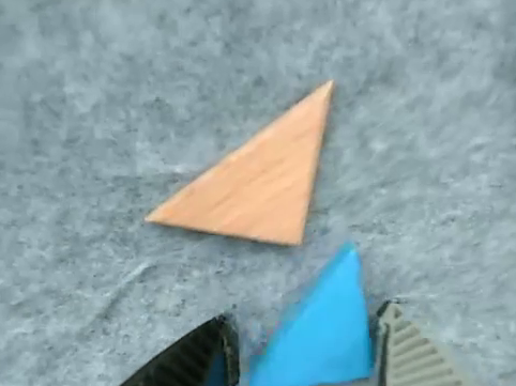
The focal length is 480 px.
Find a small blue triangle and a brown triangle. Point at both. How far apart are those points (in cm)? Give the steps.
Small blue triangle: at (320, 345), depth ≈ 11.9 cm
Brown triangle: at (253, 196), depth ≈ 10.1 cm
Offset in the image plane ≈ 3.8 cm
Depth offset = 11.9 - 10.1 = 1.8 cm
Distance = √(offset in the image plane² + depth offset²) = √(3.8² + 1.8²) = 4.2 cm
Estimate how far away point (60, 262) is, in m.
0.119
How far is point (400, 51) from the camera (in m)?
0.098
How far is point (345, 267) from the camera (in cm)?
11.3
